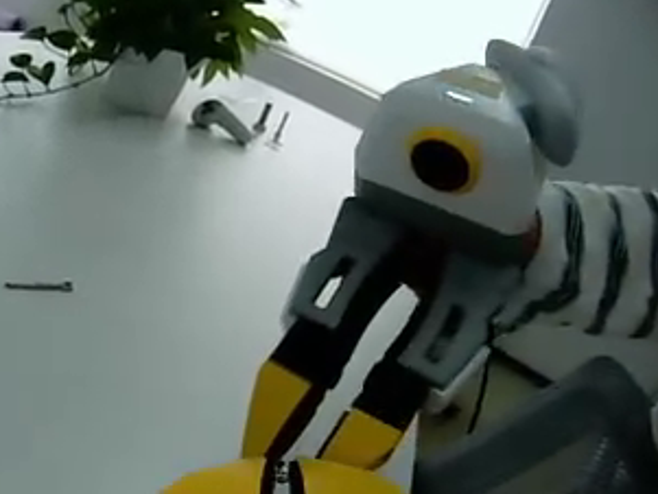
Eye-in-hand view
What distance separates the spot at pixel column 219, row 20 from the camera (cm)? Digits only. 68.5
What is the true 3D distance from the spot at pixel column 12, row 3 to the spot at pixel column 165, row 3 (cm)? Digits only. 315.5
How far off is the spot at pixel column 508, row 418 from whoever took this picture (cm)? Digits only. 28.8
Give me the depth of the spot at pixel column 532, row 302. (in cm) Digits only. 23.4
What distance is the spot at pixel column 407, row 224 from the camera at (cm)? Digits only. 19.5
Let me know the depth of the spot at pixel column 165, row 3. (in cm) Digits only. 62.4
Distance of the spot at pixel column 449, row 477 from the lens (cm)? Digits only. 29.3
